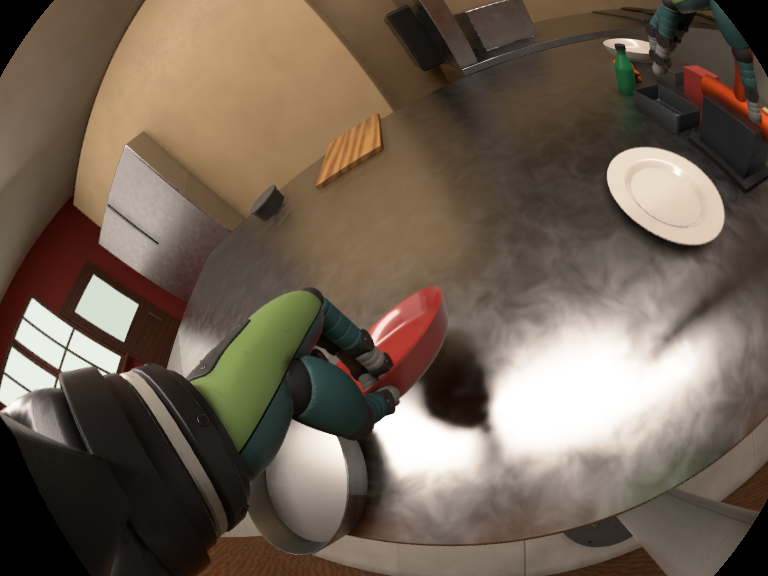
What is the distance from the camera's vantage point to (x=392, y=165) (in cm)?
73.7

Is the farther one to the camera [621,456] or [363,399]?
[621,456]

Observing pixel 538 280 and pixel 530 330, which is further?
pixel 538 280

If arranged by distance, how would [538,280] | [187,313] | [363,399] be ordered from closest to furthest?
1. [363,399]
2. [538,280]
3. [187,313]

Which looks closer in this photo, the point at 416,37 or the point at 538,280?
the point at 538,280

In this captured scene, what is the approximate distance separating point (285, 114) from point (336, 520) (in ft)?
5.741

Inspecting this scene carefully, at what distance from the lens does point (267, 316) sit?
0.337 feet

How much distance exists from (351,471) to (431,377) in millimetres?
171

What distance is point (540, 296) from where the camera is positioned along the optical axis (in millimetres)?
320

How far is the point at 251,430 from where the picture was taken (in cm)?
6.2

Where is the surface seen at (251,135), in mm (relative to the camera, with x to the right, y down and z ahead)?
(-828, -953, 1316)

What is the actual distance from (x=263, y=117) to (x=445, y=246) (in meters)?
1.476

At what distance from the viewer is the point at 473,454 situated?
26.6 centimetres

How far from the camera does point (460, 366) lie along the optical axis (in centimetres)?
33.9

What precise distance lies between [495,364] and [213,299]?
123.6 centimetres

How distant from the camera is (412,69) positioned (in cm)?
150.9

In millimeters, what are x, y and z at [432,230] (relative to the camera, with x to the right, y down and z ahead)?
(95, -112, 502)

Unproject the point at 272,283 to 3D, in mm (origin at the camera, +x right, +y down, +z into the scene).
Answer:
(-347, -14, 772)

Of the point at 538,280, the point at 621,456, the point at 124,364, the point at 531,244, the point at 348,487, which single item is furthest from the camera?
the point at 124,364

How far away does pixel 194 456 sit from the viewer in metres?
0.041

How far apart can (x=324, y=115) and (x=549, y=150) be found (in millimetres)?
1310

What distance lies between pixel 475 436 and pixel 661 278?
1.095 feet

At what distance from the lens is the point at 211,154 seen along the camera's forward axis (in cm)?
136.0
